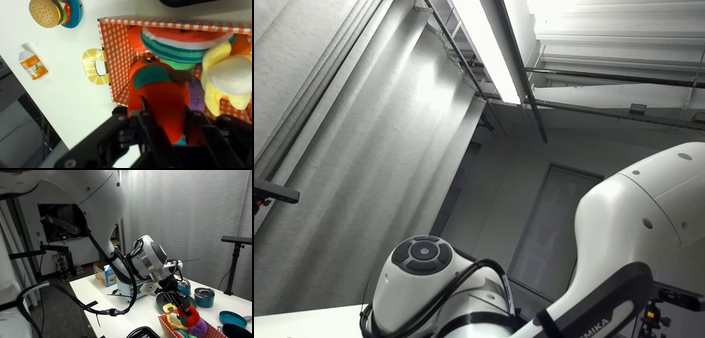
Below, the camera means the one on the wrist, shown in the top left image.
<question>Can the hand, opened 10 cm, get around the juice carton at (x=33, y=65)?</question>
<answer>yes</answer>
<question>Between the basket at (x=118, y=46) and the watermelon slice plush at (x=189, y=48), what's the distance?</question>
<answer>around 13.4 cm</answer>
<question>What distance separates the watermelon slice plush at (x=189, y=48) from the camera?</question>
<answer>around 24.3 cm</answer>
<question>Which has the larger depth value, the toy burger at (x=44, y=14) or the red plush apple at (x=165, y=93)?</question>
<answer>the toy burger</answer>
